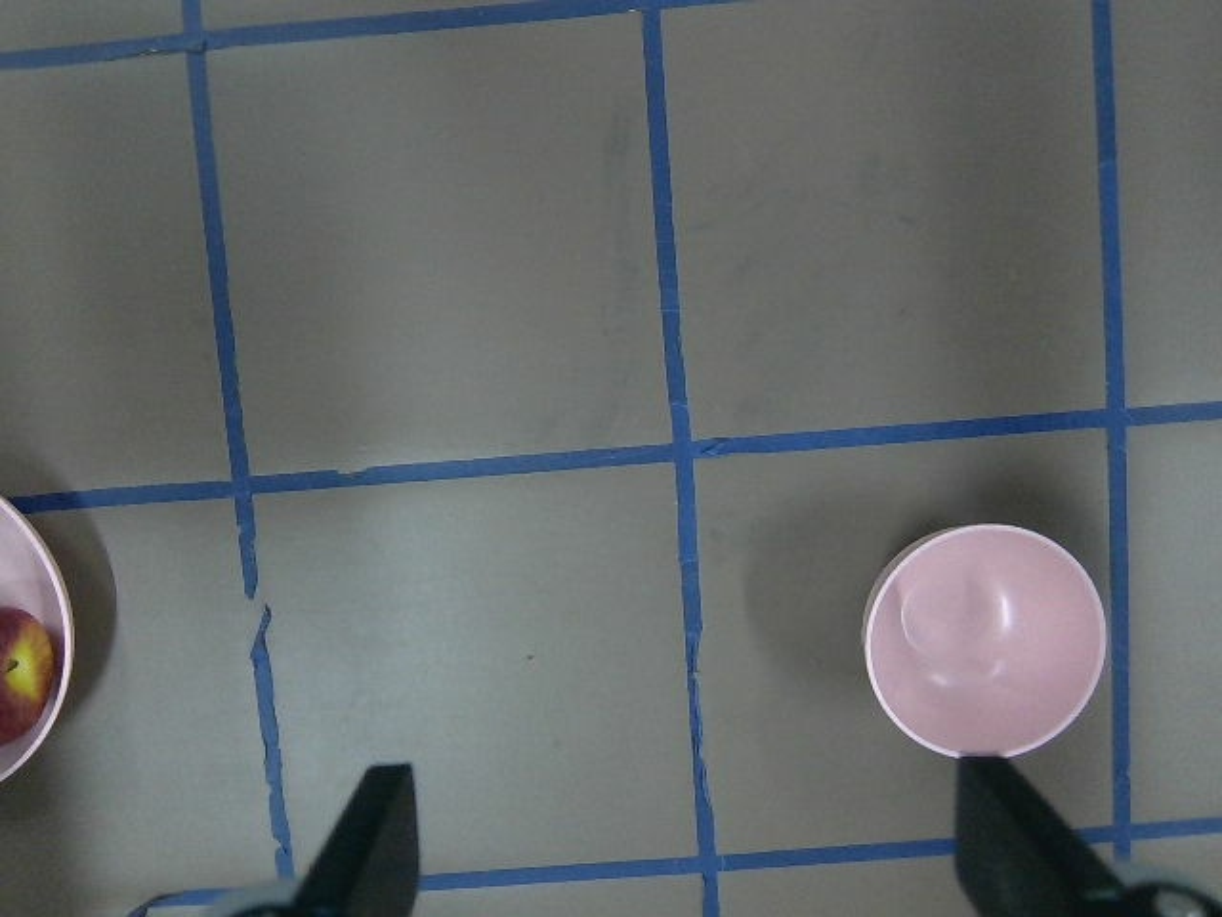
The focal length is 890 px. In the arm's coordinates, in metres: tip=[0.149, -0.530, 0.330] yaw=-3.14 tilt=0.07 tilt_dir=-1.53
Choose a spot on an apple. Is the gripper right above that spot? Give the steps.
Apple: at (27, 654)
Spot straight below the gripper: (644, 547)
Offset right in the picture: about -0.327 m
Offset up in the picture: about -0.046 m
Picture right, in the arm's axes = (cos(yaw), sin(yaw)) = (cos(-3.14), sin(-3.14)) = (-1.000, -0.002)
Picture up, in the arm's axes = (-sin(yaw), cos(yaw)) = (0.002, -1.000)
Move = offset right * picture right + offset up * picture up = -0.327 * (-1.000, -0.002) + (-0.046) * (0.002, -1.000) = (0.327, 0.047) m
Target = tip + move = (0.149, -0.530) + (0.327, 0.047) = (0.476, -0.483) m
Distance to move = sqrt(0.327^2 + 0.047^2) = 0.330 m
Lined up (within 0.02 m)? 0.330 >= 0.02, so no
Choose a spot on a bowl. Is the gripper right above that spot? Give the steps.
Bowl: at (986, 625)
Spot straight below the gripper: (644, 547)
Offset right in the picture: about 0.187 m
Offset up in the picture: about -0.046 m
Picture right, in the arm's axes = (cos(yaw), sin(yaw)) = (cos(-3.14), sin(-3.14)) = (-1.000, -0.002)
Picture up, in the arm's axes = (-sin(yaw), cos(yaw)) = (0.002, -1.000)
Move = offset right * picture right + offset up * picture up = 0.187 * (-1.000, -0.002) + (-0.046) * (0.002, -1.000) = (-0.187, 0.046) m
Target = tip + move = (0.149, -0.530) + (-0.187, 0.046) = (-0.038, -0.484) m
Distance to move = sqrt((-0.187)^2 + 0.046^2) = 0.193 m
Lined up (within 0.02 m)? 0.193 >= 0.02, so no
